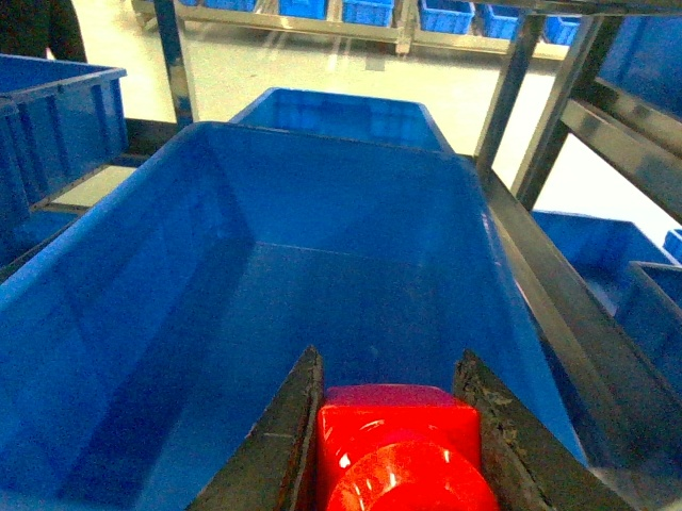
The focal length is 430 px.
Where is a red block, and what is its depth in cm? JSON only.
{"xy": [400, 452], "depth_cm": 6.8}
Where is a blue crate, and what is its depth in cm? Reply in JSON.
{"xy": [268, 320], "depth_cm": 49.2}
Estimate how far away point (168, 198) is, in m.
0.437
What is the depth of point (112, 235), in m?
0.343
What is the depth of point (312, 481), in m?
0.081
